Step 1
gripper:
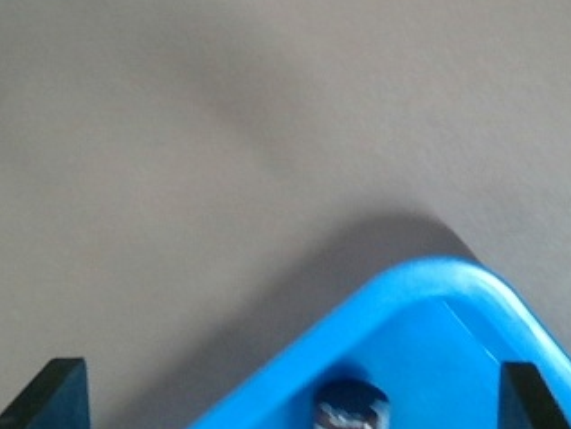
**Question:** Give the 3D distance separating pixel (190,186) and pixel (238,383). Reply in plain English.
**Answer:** The distance of pixel (190,186) from pixel (238,383) is about 3.2 inches.

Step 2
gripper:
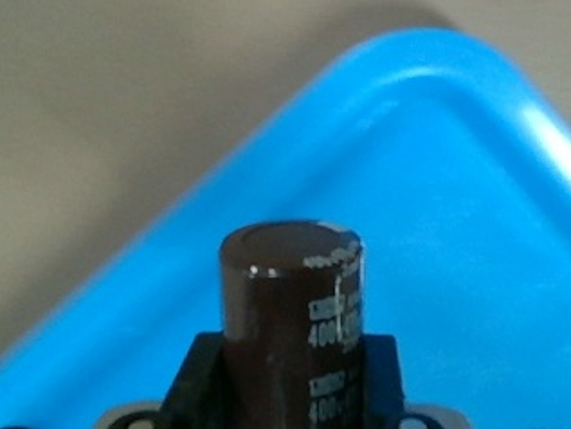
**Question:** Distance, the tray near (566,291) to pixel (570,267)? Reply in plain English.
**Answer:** Pixel (570,267) lies at a distance from the tray near (566,291) of about 0.3 inches.

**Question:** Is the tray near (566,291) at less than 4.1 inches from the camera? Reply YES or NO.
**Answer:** NO

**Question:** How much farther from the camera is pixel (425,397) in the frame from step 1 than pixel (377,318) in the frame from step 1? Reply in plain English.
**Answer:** The depth gap between pixel (377,318) in the frame from step 1 and the farther pixel (425,397) in the frame from step 1 is 1.7 inches.

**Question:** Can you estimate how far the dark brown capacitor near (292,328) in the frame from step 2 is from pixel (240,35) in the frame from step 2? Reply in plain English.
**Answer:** distance from pixel (240,35) in the frame from step 2 to the dark brown capacitor near (292,328) in the frame from step 2 is roughly 4.8 inches

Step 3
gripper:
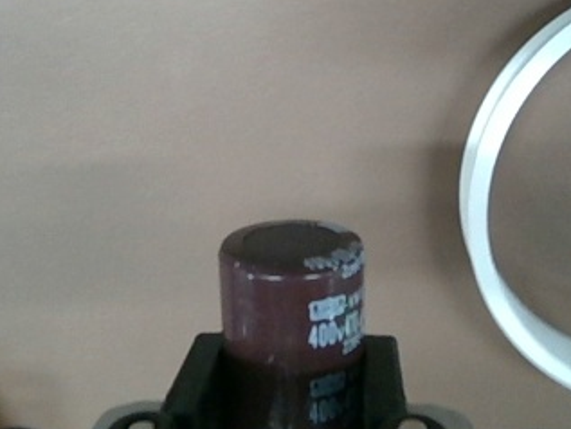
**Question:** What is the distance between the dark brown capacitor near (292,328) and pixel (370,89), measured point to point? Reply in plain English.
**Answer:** The distance from the dark brown capacitor near (292,328) to pixel (370,89) is 5.5 inches.

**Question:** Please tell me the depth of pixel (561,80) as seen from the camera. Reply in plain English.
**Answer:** The camera's distance to pixel (561,80) comes out to 9.7 inches.

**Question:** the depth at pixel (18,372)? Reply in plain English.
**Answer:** The distance between the lens and pixel (18,372) is 12.5 inches.

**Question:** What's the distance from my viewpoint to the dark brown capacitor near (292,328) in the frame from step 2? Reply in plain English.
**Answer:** The dark brown capacitor near (292,328) in the frame from step 2 lies at roughly 5.5 inches from the camera.

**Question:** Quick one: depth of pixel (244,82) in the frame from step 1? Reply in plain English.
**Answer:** In camera coordinates, pixel (244,82) in the frame from step 1 has a depth of 10.0 inches.

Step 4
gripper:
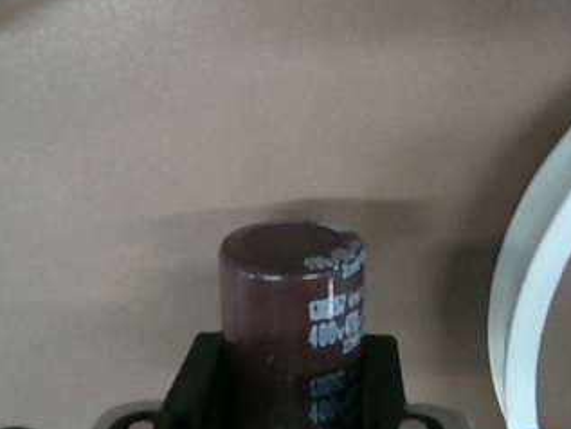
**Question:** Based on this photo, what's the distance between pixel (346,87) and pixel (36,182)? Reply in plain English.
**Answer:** The direct distance between pixel (346,87) and pixel (36,182) works out to 3.2 inches.

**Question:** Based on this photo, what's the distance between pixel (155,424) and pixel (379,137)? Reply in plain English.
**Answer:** The 3D distance between pixel (155,424) and pixel (379,137) comes to 3.1 inches.

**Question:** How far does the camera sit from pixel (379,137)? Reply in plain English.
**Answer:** The range from the camera to pixel (379,137) is 6.5 inches.

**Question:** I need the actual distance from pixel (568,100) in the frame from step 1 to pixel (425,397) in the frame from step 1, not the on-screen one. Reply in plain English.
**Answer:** From pixel (568,100) in the frame from step 1 to pixel (425,397) in the frame from step 1 it is 5.2 inches.

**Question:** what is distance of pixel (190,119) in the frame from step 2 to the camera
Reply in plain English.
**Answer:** In camera coordinates, pixel (190,119) in the frame from step 2 has a depth of 9.4 inches.

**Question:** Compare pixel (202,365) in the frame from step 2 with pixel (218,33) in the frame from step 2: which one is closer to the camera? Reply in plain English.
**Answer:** Of pixel (218,33) in the frame from step 2 and pixel (202,365) in the frame from step 2, the one nearer the lens is pixel (202,365) in the frame from step 2.

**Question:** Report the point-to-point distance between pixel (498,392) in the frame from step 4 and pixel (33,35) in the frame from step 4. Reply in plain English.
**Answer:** The distance of pixel (498,392) in the frame from step 4 from pixel (33,35) in the frame from step 4 is about 5.5 inches.

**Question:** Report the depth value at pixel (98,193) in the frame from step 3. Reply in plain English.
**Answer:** From where the picture was taken, pixel (98,193) in the frame from step 3 is about 11.2 inches away.

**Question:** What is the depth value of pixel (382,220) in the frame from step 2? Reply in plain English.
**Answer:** The distance between the lens and pixel (382,220) in the frame from step 2 is 9.4 inches.

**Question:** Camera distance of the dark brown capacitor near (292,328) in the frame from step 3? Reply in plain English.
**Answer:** Along the camera's viewing axis, the dark brown capacitor near (292,328) in the frame from step 3 is 5.5 inches out.

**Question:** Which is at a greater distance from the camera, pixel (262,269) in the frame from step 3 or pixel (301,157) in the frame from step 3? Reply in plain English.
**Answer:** Ranking pixel (262,269) in the frame from step 3 and pixel (301,157) in the frame from step 3 by depth, the farther comes out as pixel (301,157) in the frame from step 3.

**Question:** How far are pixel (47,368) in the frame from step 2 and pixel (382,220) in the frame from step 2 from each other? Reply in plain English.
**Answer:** The real-world distance between pixel (47,368) in the frame from step 2 and pixel (382,220) in the frame from step 2 is approximately 4.7 inches.

